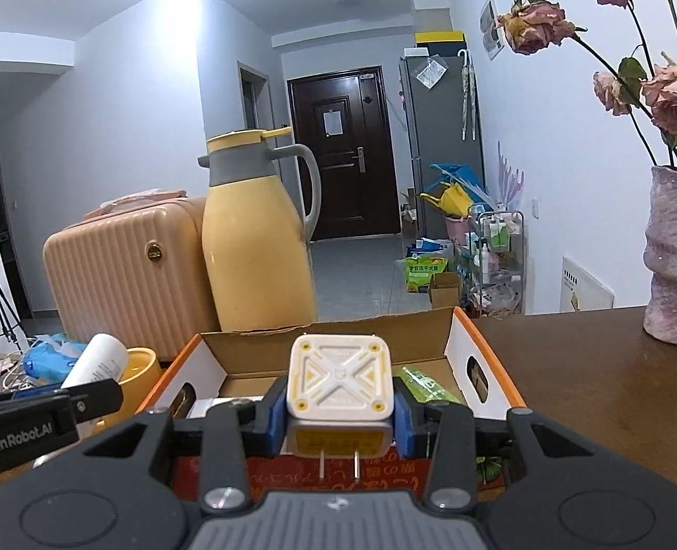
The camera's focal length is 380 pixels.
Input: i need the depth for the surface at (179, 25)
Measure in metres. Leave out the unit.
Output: 2.323
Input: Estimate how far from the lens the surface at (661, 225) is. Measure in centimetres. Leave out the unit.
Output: 37.3
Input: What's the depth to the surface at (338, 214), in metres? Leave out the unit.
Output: 4.738
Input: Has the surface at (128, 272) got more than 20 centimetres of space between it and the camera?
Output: Yes
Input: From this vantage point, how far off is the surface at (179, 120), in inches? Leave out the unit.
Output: 101.0
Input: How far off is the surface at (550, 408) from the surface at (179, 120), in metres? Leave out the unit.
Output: 2.947
